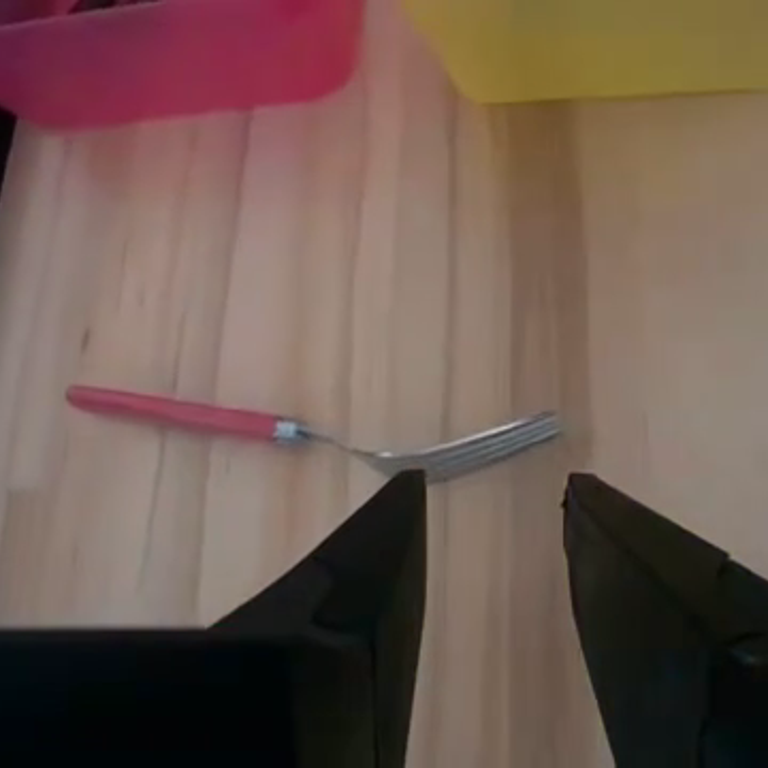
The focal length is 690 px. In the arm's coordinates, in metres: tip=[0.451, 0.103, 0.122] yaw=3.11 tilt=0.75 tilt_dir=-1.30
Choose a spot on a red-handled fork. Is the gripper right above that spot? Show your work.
Red-handled fork: at (297, 434)
Going straight down, the gripper lands at: (584, 581)
Offset right in the image ≈ -0.097 m
Offset up in the image ≈ 0.052 m
Image right, in the arm's axes = (cos(yaw), sin(yaw)) = (cos(3.11), sin(3.11)) = (-1.000, 0.032)
Image up, in the arm's axes = (-sin(yaw), cos(yaw)) = (-0.032, -1.000)
Move = offset right * image right + offset up * image up = -0.097 * (-1.000, 0.032) + 0.052 * (-0.032, -1.000) = (0.095, -0.055) m
Target = tip + move = (0.451, 0.103) + (0.095, -0.055) = (0.546, 0.048) m
Distance to move = sqrt(0.095^2 + (-0.055)^2) = 0.110 m
Lined up (within 0.02 m)? 0.110 >= 0.02, so no
